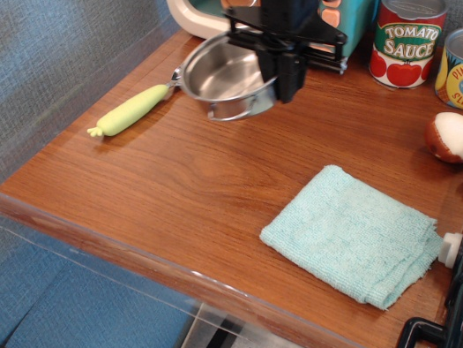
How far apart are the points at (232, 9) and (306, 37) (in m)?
0.070
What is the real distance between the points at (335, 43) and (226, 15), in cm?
9.2
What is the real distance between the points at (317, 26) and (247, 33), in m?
0.061
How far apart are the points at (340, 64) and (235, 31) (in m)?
0.093
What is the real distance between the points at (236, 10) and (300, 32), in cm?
5.9
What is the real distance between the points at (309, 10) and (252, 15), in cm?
4.4
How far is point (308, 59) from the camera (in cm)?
40.9
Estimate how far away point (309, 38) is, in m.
0.389
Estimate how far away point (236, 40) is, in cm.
43.0
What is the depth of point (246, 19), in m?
0.408
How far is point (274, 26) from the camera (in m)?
0.394
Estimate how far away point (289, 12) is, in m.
0.379
